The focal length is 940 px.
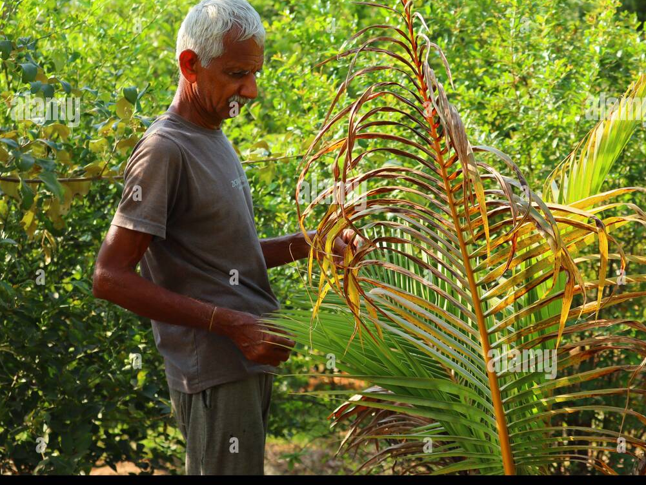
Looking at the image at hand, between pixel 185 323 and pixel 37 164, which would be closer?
pixel 185 323

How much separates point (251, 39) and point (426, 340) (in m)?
0.91

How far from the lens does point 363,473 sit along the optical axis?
475 cm

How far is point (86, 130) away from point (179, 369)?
208cm

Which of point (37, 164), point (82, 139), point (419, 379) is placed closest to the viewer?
point (419, 379)

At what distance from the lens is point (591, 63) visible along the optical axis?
4.39m

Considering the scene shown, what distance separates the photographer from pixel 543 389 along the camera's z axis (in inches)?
91.2

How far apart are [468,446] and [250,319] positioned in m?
0.65

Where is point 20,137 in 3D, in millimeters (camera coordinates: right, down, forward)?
(-1204, -420, 3746)

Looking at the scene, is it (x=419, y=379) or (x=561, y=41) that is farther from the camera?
(x=561, y=41)

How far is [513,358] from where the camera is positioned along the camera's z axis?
7.54ft

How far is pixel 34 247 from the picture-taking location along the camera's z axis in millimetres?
4244

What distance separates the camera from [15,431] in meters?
3.88

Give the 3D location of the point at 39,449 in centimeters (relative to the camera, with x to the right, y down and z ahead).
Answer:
(-110, 80, 369)

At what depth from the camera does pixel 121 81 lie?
478cm

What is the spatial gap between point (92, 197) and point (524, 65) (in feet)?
6.85

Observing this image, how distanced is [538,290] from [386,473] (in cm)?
283

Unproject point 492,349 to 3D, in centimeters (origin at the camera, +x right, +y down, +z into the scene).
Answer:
(42, 26, 230)

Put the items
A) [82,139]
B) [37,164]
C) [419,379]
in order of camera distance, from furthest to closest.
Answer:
[82,139] > [37,164] > [419,379]

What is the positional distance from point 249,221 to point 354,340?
1.54ft

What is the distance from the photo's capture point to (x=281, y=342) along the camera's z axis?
2.35 m

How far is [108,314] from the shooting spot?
4137 millimetres
